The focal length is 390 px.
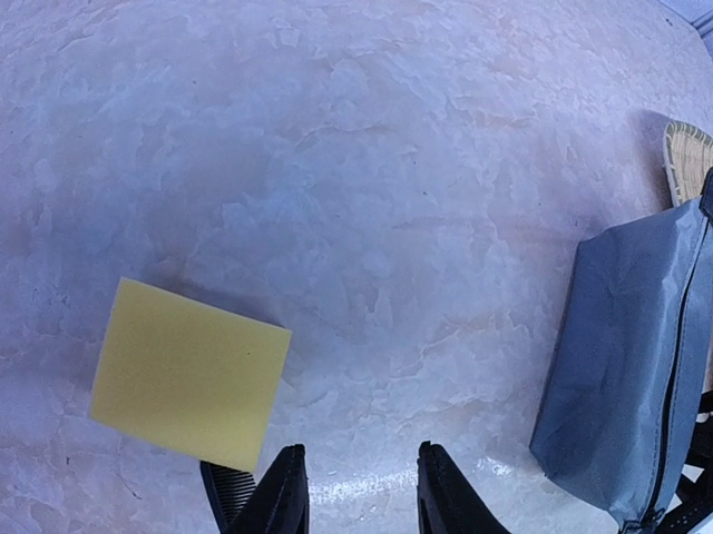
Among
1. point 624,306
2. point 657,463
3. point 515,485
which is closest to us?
point 657,463

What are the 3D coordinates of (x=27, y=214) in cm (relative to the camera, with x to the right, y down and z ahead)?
(-19.4, -3.2, 17.3)

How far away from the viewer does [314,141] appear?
22.2 cm

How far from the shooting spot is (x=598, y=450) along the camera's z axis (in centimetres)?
16.7

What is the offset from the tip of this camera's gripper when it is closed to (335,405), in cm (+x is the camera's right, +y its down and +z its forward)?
(-1.3, 2.3, 10.8)

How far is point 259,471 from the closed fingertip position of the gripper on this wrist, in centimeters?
12.1

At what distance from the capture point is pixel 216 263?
0.651 ft

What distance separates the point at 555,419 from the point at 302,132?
23.7 cm

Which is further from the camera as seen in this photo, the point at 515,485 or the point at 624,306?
the point at 515,485

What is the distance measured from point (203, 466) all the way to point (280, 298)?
3.97 inches

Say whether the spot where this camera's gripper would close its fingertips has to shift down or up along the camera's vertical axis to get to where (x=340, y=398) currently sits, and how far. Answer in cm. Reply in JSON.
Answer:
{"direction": "down", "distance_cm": 1.9}

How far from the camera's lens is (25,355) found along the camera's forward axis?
0.532 feet

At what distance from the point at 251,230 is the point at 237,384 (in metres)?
0.082

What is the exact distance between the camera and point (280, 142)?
21.7cm

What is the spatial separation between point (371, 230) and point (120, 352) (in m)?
0.146

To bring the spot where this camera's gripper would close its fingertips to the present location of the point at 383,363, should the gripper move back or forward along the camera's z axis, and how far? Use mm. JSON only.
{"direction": "forward", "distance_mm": 117}

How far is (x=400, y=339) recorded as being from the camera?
0.216m

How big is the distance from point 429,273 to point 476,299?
35 mm

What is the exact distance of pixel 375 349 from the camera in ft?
0.695

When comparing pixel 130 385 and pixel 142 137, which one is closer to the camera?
pixel 130 385

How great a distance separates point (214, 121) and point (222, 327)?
0.122 meters

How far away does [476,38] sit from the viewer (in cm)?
27.0

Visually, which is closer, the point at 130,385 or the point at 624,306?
the point at 130,385

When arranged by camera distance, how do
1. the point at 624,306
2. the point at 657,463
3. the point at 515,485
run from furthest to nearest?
1. the point at 515,485
2. the point at 624,306
3. the point at 657,463

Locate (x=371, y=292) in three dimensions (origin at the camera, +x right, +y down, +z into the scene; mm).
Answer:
(8, 13, 216)

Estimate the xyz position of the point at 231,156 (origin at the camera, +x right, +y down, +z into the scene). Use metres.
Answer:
(-0.071, -0.063, 0.209)

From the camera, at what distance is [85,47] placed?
194 millimetres
